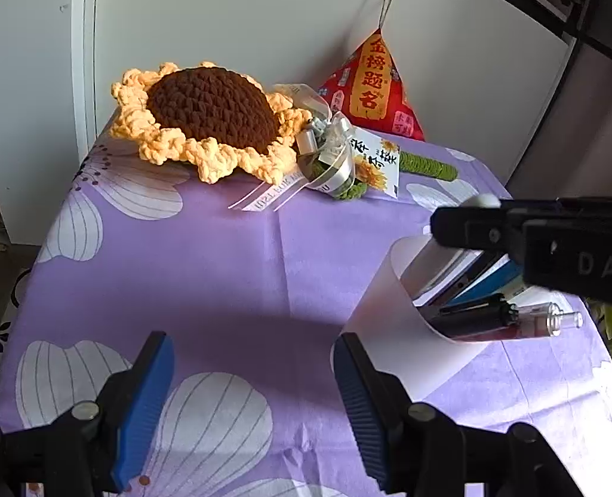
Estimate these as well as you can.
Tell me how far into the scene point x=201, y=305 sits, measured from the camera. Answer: 24 centimeters
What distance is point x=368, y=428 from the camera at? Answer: 9 centimeters
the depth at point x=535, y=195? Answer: 90 centimeters
